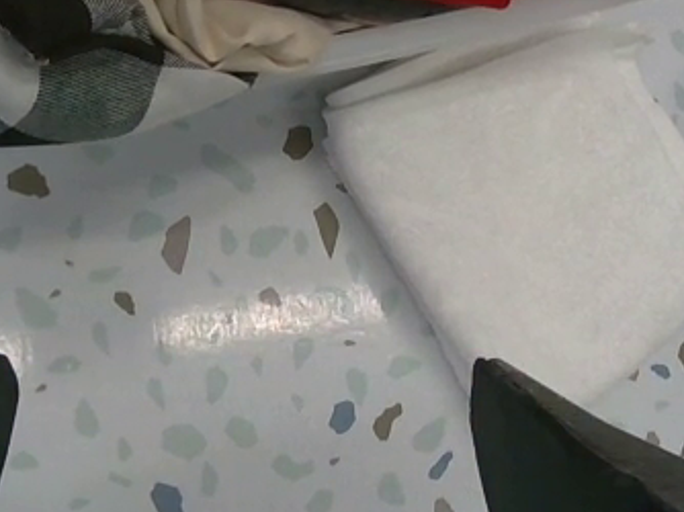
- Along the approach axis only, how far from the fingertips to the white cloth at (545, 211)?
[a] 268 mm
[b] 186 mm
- b
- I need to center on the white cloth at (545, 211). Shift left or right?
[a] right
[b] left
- a
